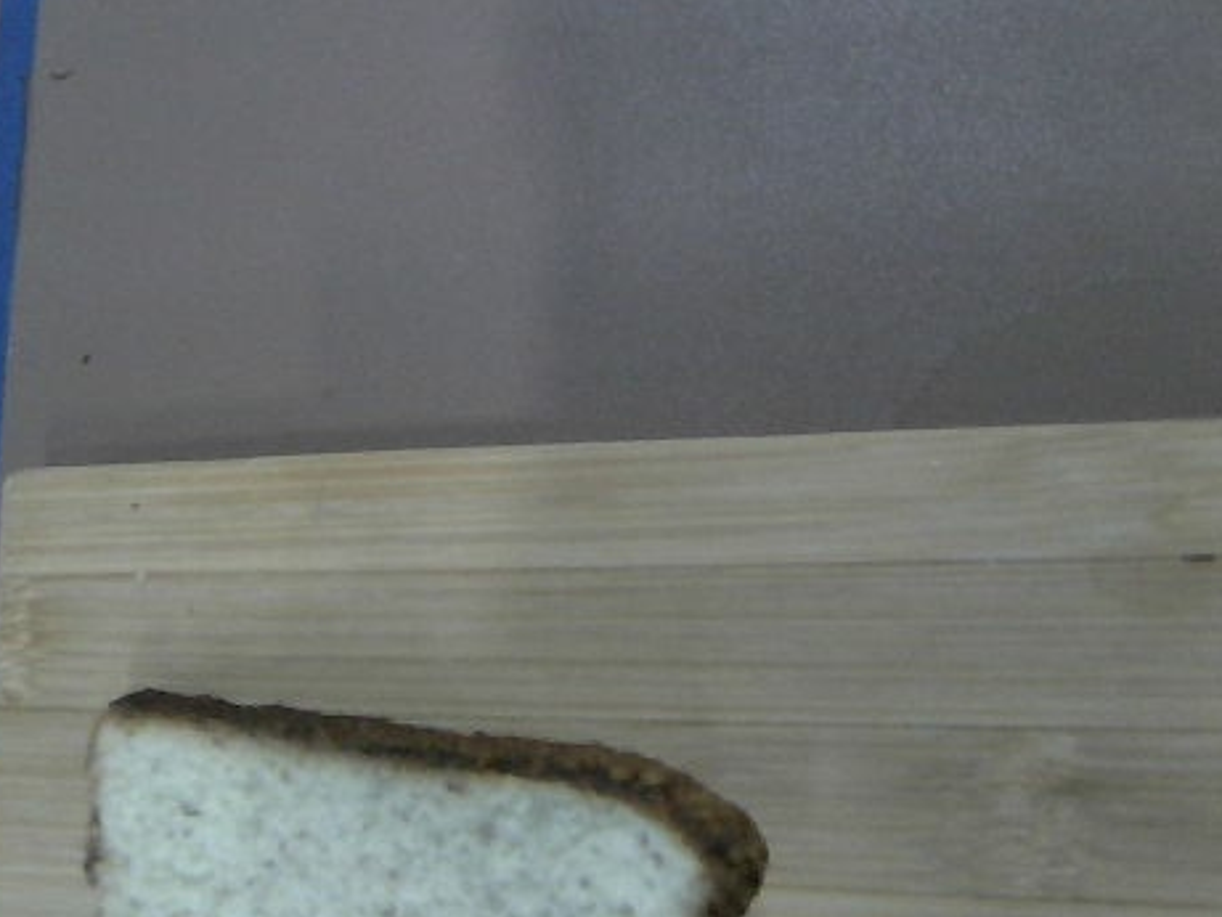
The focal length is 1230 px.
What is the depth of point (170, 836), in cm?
16.8
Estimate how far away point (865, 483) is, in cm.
18.3
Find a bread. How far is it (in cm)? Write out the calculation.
Pixel: (290, 860)
Edge pixels: (91, 852), (764, 852)
Span in the image = 764 - 91 = 673 px
Real span ≈ 9.3 cm
Distance from the camera = focal length * real span / span in the image = 1230 * 9.3 / 673 = 17.0 cm
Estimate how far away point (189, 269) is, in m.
0.240
